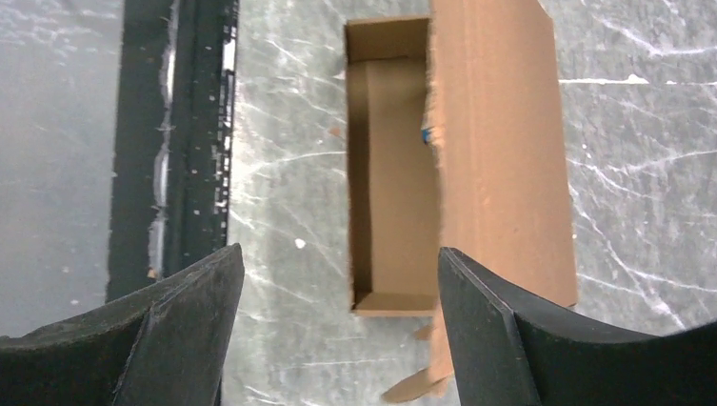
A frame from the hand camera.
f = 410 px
Query: Report the depth value at pixel (308,84). Use inches. A rough figure will do.
Result: 17 inches
Query: Report the depth value at pixel (33,322). Use inches. A rough figure will do.
Result: 16 inches
Query: Report the depth value at pixel (251,121). Use inches. A rough figure will do.
Result: 17 inches
Query: Report the depth value at pixel (396,59). Use inches. A rough figure will do.
Result: 17 inches
Query: Report the depth value at pixel (77,85). Use inches. A rough figure will do.
Result: 17 inches
